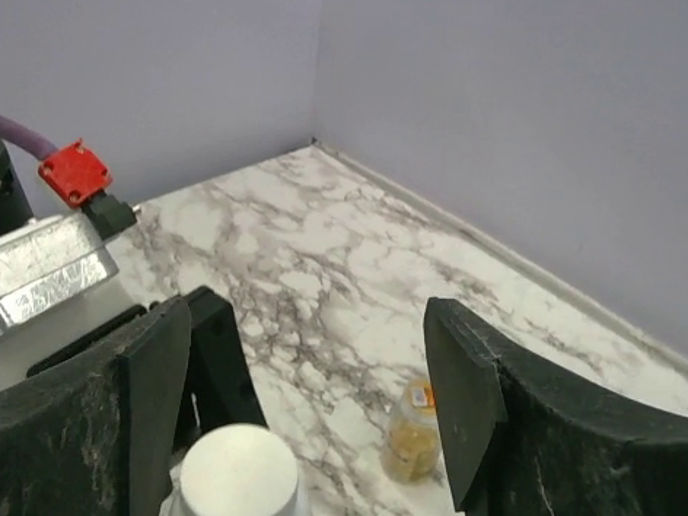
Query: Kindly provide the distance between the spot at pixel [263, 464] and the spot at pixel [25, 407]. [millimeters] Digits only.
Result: 125
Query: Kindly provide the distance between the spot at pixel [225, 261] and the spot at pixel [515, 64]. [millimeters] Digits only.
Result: 439
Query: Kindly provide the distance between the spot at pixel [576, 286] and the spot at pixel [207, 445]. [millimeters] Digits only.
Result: 673
